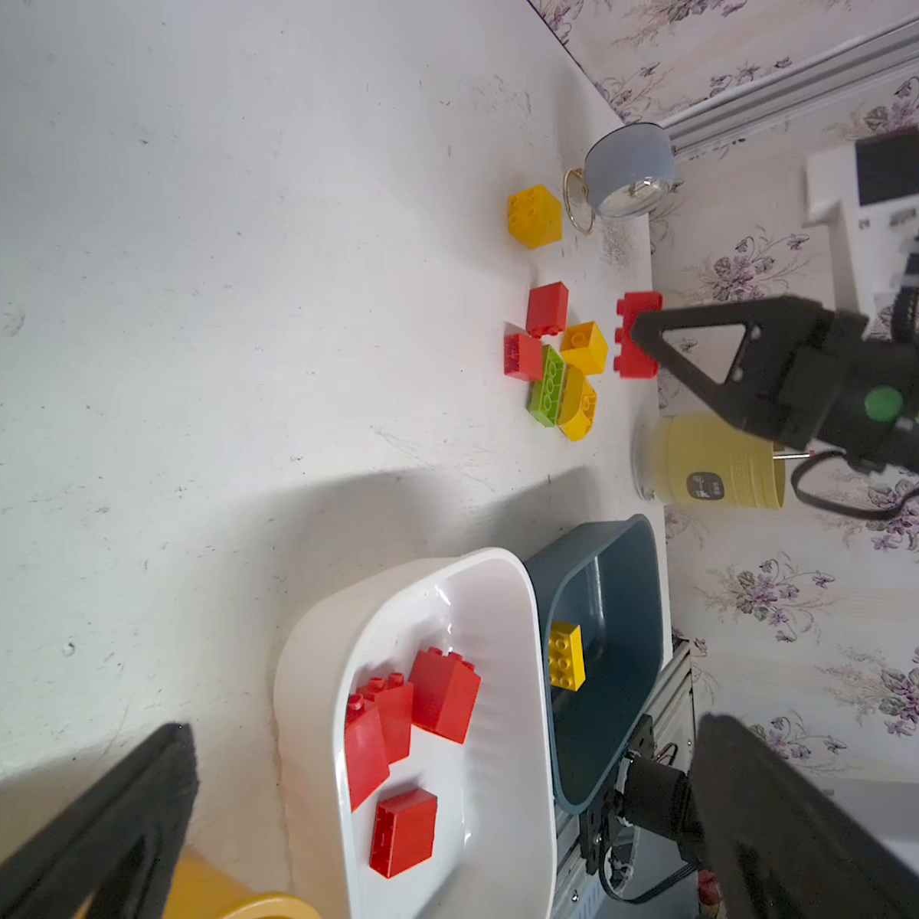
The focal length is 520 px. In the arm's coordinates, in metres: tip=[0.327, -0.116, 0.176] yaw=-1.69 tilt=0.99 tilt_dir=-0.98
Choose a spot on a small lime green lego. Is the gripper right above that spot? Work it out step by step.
Small lime green lego: at (544, 403)
Going straight down, the gripper lands at: (117, 628)
Gap right in the image ≈ 0.328 m
Gap up in the image ≈ 0.134 m
Image right, in the arm's axes = (cos(yaw), sin(yaw)) = (cos(-1.69), sin(-1.69)) = (-0.119, -0.993)
Image up, in the arm's axes = (-sin(yaw), cos(yaw)) = (0.993, -0.119)
Move = gap right × image right + gap up × image up = 0.328 × (-0.119, -0.993) + 0.134 × (0.993, -0.119) = (0.094, -0.342) m
New position = tip + move = (0.327, -0.116) + (0.094, -0.342) = (0.421, -0.458) m
Length of the move = √(0.094² + (-0.342)²) = 0.355 m
Lined up (within 0.02 m)? 0.355 ≥ 0.02, so no
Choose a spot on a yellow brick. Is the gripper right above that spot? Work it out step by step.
Yellow brick: at (534, 208)
Going straight down, the gripper lands at: (117, 628)
Gap right in the image ≈ 0.290 m
Gap up in the image ≈ 0.286 m
Image right, in the arm's axes = (cos(yaw), sin(yaw)) = (cos(-1.69), sin(-1.69)) = (-0.119, -0.993)
Image up, in the arm's axes = (-sin(yaw), cos(yaw)) = (0.993, -0.119)
Move = gap right × image right + gap up × image up = 0.290 × (-0.119, -0.993) + 0.286 × (0.993, -0.119) = (0.249, -0.322) m
New position = tip + move = (0.327, -0.116) + (0.249, -0.322) = (0.576, -0.438) m
Length of the move = √(0.249² + (-0.322)²) = 0.407 m
Lined up (within 0.02 m)? 0.407 ≥ 0.02, so no
